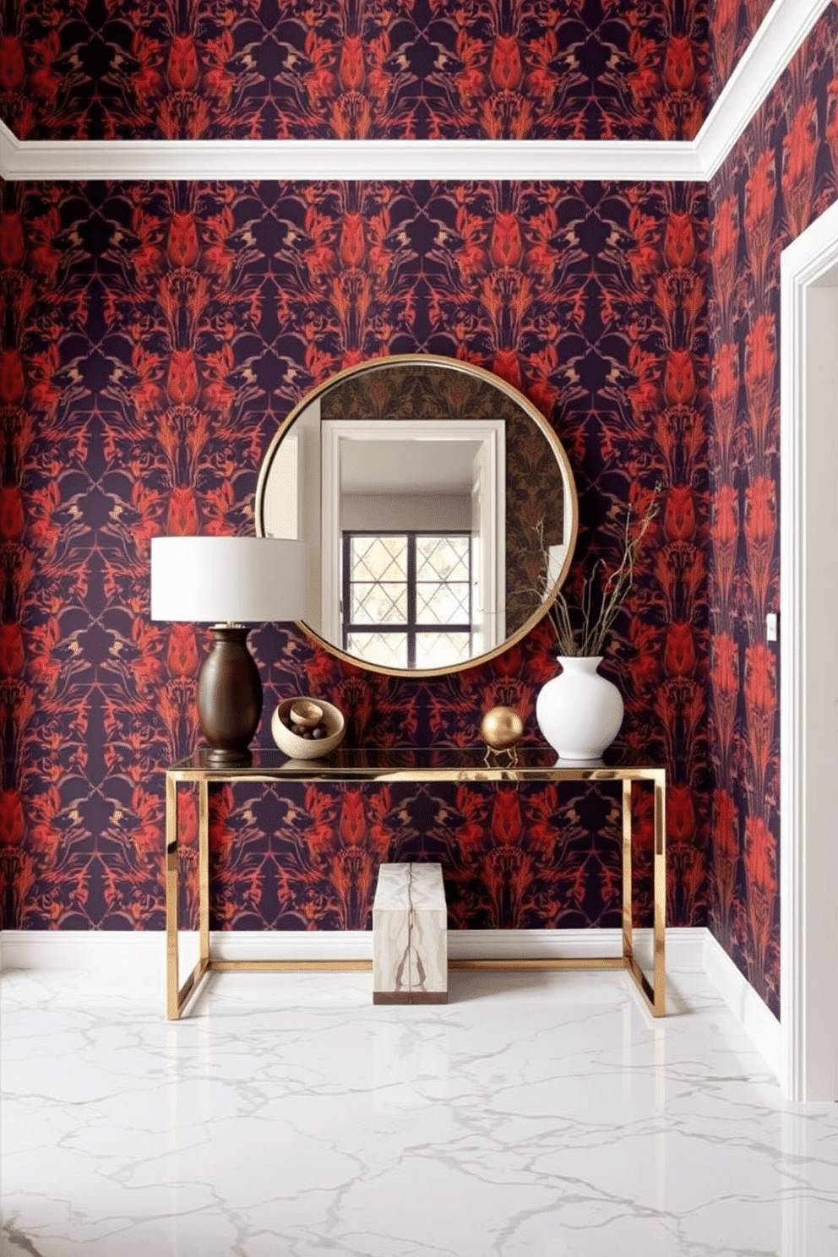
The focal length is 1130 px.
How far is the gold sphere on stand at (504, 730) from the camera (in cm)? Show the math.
Opposite edges: (480, 727), (523, 727)
Actual size ≈ 12.8 cm
Size in the image = 523 - 480 = 43 px
Depth = focal length × actual size / size in the image = 1130 × 12.8 / 43 = 336.4 cm
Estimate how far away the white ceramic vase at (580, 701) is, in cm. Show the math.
Opposite edges: (580, 657), (580, 760)
Actual size ≈ 30.0 cm
Size in the image = 760 - 657 = 103 px
Depth = focal length × actual size / size in the image = 1130 × 30.0 / 103 = 329.1 cm
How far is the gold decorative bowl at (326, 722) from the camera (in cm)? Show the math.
Opposite edges: (271, 728), (345, 728)
Actual size ≈ 21.8 cm
Size in the image = 345 - 271 = 74 px
Depth = focal length × actual size / size in the image = 1130 × 21.8 / 74 = 332.9 cm
